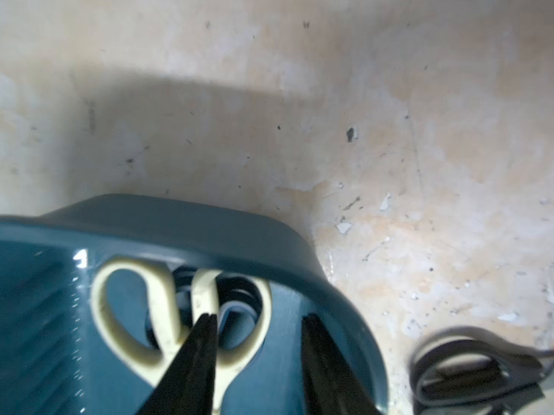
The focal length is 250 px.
**Say whether the arm needs to shift left or right to align with the hooked scissors located at (149,362). Reply in plain English.**
Looks like left.

**you're the gripper. is the black scissors located at (470,376) less than 7 centimetres from your fingertips?**
no

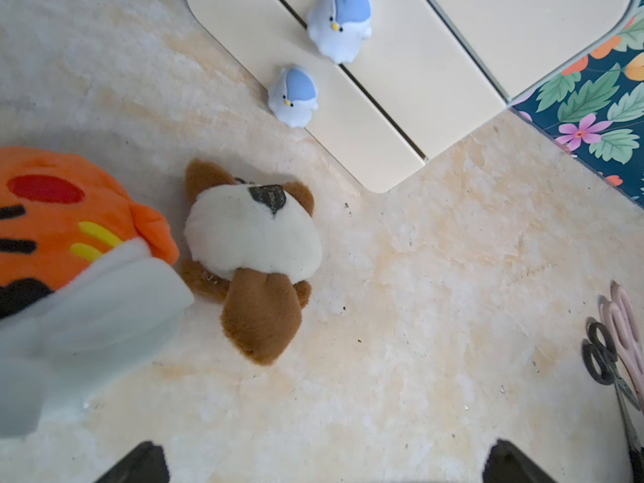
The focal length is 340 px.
**Say whether the arm needs to shift left or right to align with the brown-and-white plush located at (251,231). Reply in plain English.**
Looks like left.

**you're the gripper. is the brown plush located at (261,300) less than 10 centimetres from your fingertips?**
yes

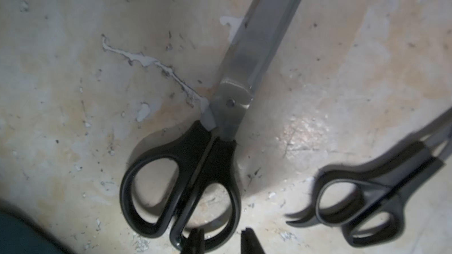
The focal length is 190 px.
**you're the gripper. is the big black-handled scissors located at (203,169) less than 1 centimetre from your fingertips?**
no

